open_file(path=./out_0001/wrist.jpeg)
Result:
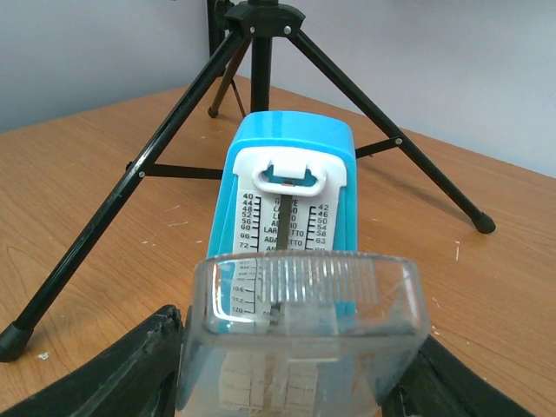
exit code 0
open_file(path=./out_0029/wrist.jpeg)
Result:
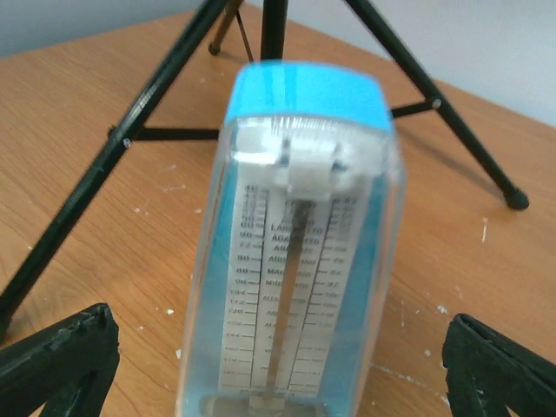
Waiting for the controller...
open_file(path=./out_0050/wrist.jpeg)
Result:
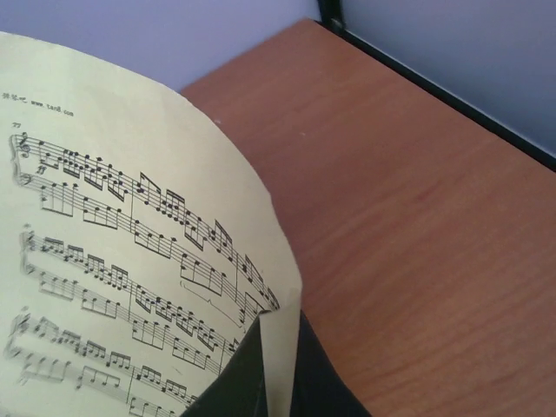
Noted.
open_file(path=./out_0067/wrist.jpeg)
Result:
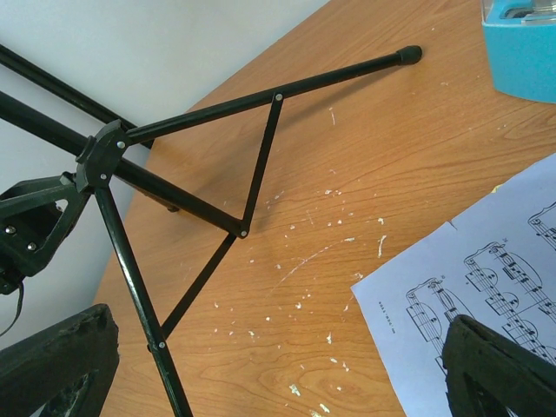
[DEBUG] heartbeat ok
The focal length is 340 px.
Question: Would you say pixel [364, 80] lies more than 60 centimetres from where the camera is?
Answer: No

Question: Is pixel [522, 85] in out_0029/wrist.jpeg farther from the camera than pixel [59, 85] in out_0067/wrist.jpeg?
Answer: No

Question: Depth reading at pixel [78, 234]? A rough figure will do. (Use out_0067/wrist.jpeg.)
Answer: 81 centimetres

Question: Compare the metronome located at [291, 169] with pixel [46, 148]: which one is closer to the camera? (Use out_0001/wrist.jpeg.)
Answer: The metronome located at [291, 169]

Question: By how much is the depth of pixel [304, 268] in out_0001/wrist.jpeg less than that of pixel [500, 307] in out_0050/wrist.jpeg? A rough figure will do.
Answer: 16 centimetres

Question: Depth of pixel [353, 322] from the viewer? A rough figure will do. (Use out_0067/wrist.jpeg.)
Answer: 28 centimetres

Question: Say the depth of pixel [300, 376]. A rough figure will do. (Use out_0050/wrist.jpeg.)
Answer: 6 centimetres

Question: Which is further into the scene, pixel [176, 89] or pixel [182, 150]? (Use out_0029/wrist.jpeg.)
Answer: Pixel [176, 89]

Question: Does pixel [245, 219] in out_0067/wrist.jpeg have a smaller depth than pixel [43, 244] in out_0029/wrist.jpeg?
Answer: No

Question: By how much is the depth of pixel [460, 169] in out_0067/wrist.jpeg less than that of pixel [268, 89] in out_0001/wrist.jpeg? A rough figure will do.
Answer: 6 centimetres

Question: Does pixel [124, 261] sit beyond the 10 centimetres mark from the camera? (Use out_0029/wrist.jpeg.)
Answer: Yes

